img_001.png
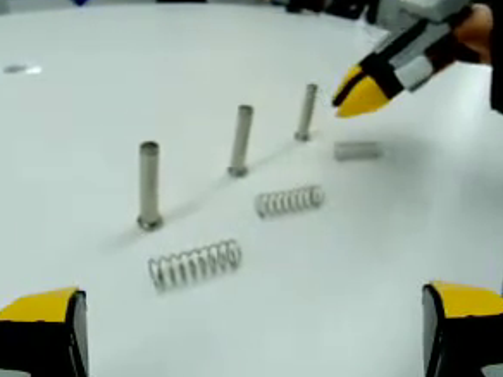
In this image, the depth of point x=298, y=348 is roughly 174 millimetres.
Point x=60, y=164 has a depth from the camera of 271 millimetres.
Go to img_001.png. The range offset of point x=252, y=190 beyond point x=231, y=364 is 126 millimetres.
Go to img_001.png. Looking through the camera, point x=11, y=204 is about 218 millimetres away.
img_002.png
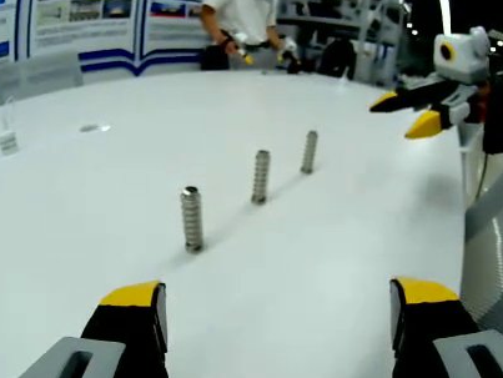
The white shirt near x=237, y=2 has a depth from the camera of 1244 millimetres.
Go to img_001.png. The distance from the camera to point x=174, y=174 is 288 millimetres.
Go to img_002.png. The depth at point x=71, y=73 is 869 millimetres.
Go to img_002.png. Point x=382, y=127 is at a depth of 624 millimetres.
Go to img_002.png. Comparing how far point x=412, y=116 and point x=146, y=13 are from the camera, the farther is point x=146, y=13.
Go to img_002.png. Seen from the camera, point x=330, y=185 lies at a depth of 338 millimetres.
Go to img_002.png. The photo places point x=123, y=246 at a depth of 211 millimetres.
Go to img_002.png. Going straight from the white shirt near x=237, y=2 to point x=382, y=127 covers 1179 millimetres.
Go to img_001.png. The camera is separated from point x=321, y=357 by 171 millimetres.
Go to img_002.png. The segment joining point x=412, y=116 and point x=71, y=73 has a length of 1408 millimetres.
